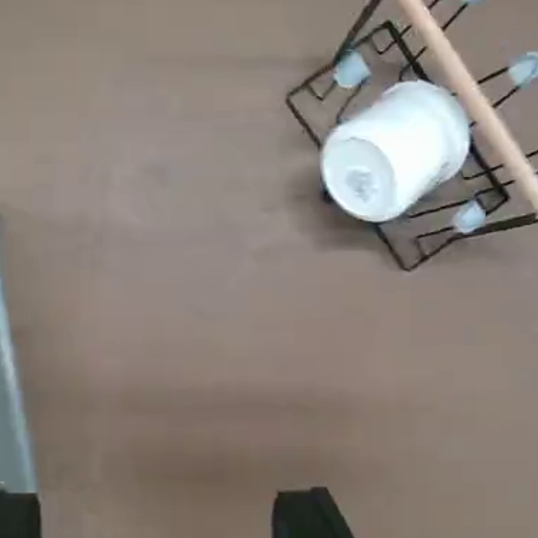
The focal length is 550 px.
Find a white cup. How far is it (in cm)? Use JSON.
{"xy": [407, 145], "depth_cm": 42.2}
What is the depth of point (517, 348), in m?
0.60
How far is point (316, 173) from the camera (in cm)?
58.7
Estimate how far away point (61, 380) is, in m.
0.62
